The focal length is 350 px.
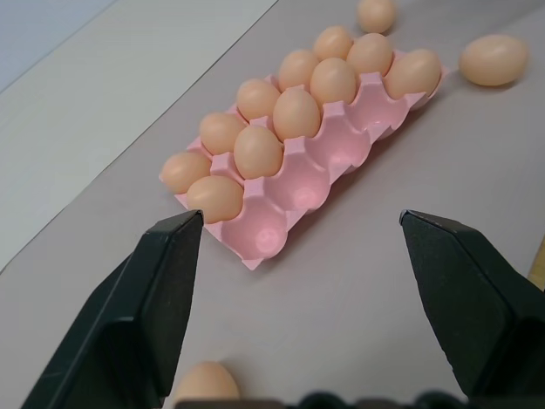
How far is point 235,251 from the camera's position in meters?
0.249

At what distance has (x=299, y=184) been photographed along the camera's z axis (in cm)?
27.0

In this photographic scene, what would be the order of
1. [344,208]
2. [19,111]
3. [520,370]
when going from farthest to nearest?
[19,111]
[344,208]
[520,370]

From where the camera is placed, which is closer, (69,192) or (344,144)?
(344,144)

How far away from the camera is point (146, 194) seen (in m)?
0.331

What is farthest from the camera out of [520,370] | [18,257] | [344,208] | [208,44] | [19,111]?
[19,111]

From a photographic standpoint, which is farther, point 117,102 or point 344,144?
point 117,102

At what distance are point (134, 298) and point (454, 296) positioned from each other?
67mm

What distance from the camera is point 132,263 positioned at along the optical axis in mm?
69

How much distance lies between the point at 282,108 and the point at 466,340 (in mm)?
231

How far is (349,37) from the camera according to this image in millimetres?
321

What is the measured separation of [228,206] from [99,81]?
14.30 inches

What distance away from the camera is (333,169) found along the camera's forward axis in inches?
9.62

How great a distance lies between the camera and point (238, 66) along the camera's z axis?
1.322ft

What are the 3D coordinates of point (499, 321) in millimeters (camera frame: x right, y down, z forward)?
(42, 22, 62)

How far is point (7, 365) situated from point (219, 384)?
198mm

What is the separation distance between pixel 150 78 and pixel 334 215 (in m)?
0.330

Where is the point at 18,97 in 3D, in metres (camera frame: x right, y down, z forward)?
(-0.411, -0.174, 0.545)

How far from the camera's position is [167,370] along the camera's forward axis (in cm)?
7.1

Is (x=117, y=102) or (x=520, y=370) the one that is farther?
(x=117, y=102)

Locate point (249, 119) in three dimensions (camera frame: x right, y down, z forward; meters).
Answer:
(-0.020, -0.076, 0.308)

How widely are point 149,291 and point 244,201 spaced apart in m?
0.195

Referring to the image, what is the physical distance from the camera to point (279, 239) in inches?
9.61
